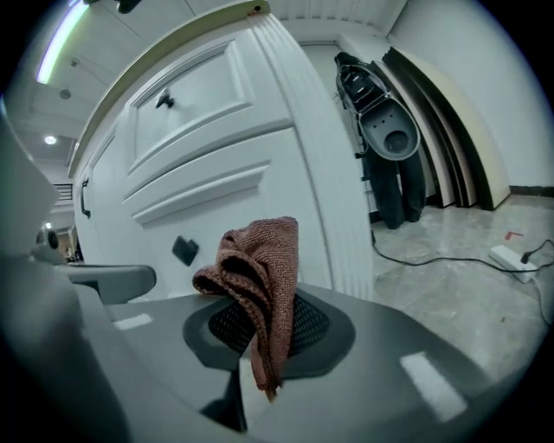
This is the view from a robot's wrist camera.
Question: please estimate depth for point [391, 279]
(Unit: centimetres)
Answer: It's roughly 36.8 centimetres from the lens.

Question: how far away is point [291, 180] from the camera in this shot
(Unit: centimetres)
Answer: I'd say 12.1 centimetres.

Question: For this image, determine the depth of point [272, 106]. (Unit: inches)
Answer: 4.4 inches.

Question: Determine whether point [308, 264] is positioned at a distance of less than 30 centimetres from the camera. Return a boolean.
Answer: True

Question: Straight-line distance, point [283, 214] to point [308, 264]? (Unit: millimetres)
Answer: Roughly 59 millimetres.

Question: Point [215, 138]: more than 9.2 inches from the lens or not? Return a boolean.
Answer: False

